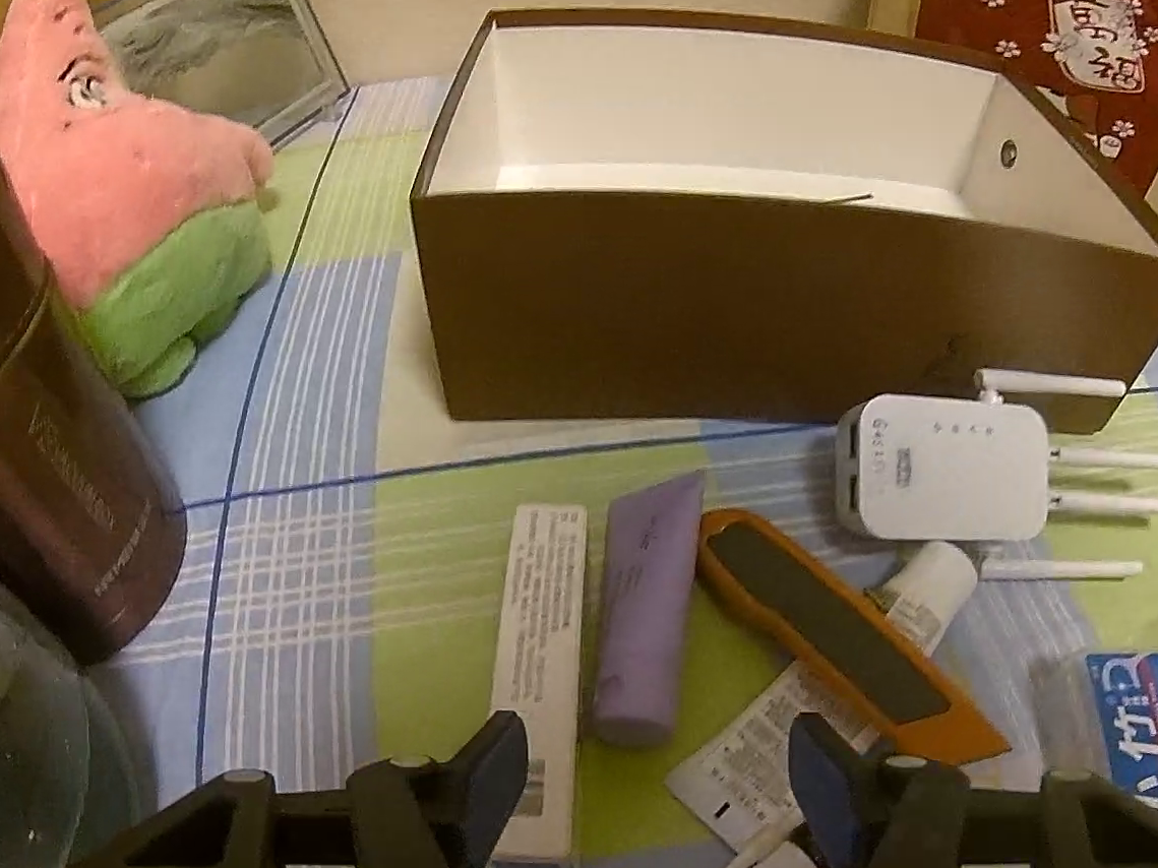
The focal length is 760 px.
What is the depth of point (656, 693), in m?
0.241
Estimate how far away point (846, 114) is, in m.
0.440
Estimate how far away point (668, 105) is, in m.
0.434
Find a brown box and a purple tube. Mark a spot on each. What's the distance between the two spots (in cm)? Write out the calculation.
Brown box: at (665, 211), depth ≈ 24.7 cm
Purple tube: at (654, 528), depth ≈ 28.7 cm
Offset in the image plane ≈ 11.0 cm
Depth offset = 28.7 - 24.7 = 4.0 cm
Distance = √(offset in the image plane² + depth offset²) = √(11.0² + 4.0²) = 11.7 cm
